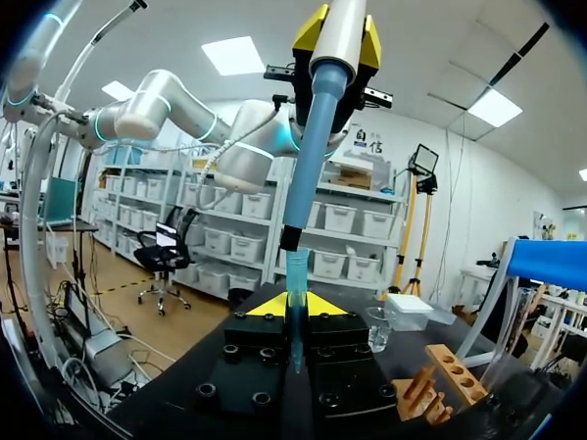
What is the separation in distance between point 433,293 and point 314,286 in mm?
1593

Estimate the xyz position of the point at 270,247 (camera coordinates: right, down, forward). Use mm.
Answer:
(-208, 252, 1892)

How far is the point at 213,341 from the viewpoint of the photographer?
29.8 cm

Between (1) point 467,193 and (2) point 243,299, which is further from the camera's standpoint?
(1) point 467,193

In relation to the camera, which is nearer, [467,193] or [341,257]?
[341,257]

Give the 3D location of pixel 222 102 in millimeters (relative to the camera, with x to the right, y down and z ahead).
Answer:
(-1087, -1792, 2665)

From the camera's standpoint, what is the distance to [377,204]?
86.87 inches

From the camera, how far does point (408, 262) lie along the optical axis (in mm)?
2114

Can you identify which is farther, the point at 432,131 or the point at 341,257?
the point at 432,131

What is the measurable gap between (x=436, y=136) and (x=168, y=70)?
376.7 cm

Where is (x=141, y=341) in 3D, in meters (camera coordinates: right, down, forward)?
(-1.053, 0.837, 0.948)

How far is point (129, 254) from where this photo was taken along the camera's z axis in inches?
88.00

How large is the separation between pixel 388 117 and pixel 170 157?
281.3cm

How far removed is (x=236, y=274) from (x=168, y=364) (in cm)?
121.4

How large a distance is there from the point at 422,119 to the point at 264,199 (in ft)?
7.656

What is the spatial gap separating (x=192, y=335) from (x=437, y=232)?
2.790 m

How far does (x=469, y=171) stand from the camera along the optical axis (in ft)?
6.771

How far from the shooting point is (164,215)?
6.828 ft

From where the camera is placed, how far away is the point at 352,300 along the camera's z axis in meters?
0.646

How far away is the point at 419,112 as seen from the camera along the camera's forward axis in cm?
202.5

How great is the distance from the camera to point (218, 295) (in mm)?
1937
